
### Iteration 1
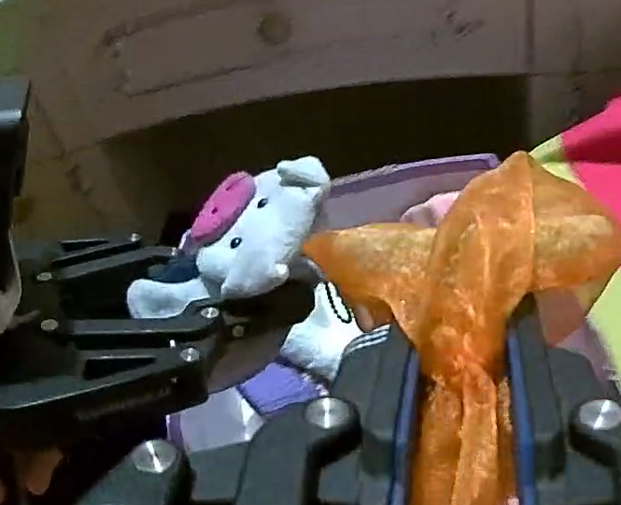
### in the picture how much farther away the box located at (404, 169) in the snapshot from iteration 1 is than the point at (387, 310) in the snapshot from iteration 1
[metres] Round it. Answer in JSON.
{"estimate_m": 0.29}

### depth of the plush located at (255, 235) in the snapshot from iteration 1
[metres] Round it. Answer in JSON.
{"estimate_m": 0.19}


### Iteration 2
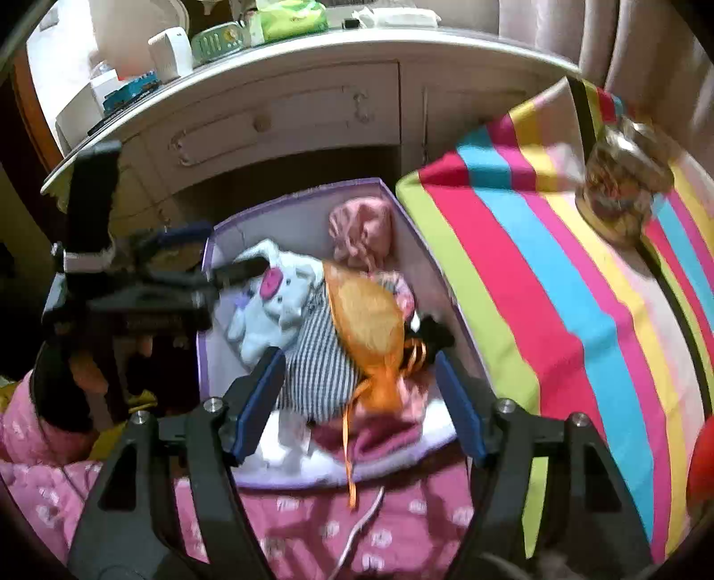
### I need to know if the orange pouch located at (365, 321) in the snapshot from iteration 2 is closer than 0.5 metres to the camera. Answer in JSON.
{"estimate": true}

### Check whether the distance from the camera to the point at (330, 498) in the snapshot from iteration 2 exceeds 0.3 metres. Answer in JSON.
{"estimate": false}

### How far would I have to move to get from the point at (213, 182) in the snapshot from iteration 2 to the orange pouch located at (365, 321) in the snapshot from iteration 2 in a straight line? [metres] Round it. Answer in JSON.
{"estimate_m": 0.45}

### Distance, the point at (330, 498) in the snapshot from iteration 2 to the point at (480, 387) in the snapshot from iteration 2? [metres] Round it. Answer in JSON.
{"estimate_m": 0.19}

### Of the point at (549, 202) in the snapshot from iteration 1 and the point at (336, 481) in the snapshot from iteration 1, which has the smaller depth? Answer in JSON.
{"estimate": "point at (336, 481) in the snapshot from iteration 1"}

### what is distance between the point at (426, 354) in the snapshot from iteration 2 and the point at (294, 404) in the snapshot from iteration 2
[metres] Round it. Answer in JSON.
{"estimate_m": 0.12}

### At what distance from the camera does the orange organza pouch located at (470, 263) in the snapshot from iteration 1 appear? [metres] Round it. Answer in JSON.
{"estimate_m": 0.12}

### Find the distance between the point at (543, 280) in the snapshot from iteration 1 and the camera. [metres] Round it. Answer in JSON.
{"estimate_m": 0.12}

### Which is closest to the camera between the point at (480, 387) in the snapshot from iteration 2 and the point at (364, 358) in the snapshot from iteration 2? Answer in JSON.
{"estimate": "point at (480, 387) in the snapshot from iteration 2"}

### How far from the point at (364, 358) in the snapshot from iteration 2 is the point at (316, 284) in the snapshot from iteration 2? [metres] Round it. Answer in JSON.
{"estimate_m": 0.09}

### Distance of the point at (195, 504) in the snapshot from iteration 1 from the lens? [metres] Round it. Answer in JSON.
{"estimate_m": 0.08}

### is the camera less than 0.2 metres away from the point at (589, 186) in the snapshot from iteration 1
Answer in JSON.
{"estimate": false}

